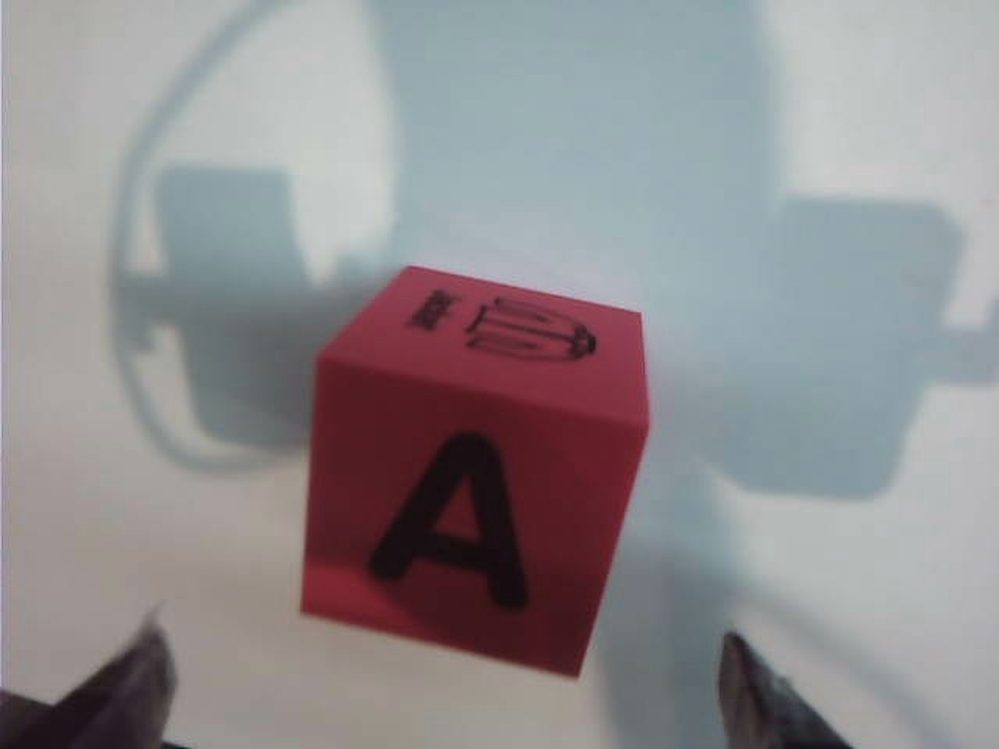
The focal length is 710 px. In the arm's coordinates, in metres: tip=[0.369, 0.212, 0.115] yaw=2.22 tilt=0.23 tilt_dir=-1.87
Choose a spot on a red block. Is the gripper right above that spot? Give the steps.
Red block: at (479, 420)
Where the gripper would land: (475, 548)
Gap right in the picture: about 0.001 m
Gap up in the picture: about 0.023 m
Picture right, in the arm's axes = (cos(yaw), sin(yaw)) = (cos(2.22), sin(2.22)) = (-0.605, 0.797)
Picture up, in the arm's axes = (-sin(yaw), cos(yaw)) = (-0.797, -0.605)
Move = gap right * picture right + gap up * picture up = 0.001 * (-0.605, 0.797) + 0.023 * (-0.797, -0.605) = (-0.019, -0.013) m
Target = tip + move = (0.369, 0.212) + (-0.019, -0.013) = (0.350, 0.199) m
Distance to move = sqrt((-0.019)^2 + (-0.013)^2) = 0.023 m
Lined up (within 0.02 m)? 0.023 >= 0.02, so no
